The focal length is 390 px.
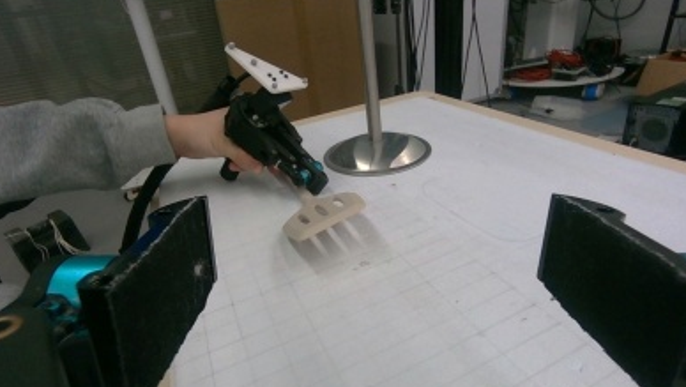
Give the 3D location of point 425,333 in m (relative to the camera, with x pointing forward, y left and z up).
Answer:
(0.252, -0.054, -0.092)

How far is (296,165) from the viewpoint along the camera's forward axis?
1.439ft

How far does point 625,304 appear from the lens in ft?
0.236

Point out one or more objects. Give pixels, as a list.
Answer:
- spatula (324, 214)

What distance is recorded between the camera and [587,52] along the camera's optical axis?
279.1 cm

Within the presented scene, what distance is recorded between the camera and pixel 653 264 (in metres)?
0.066

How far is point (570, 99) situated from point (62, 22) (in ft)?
10.746

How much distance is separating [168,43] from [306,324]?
2.729 m

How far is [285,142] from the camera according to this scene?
17.74 inches

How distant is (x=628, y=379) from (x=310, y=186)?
31.8 cm

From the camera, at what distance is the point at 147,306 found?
66 millimetres

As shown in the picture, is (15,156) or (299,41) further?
(299,41)

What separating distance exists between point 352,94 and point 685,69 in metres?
1.882

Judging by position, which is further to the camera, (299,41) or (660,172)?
(299,41)

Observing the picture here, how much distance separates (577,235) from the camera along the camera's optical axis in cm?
8.5

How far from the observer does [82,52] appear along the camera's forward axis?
8.203ft

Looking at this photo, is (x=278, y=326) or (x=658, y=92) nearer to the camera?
(x=278, y=326)

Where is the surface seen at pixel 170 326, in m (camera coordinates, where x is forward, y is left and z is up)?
(0.074, 0.034, -0.026)
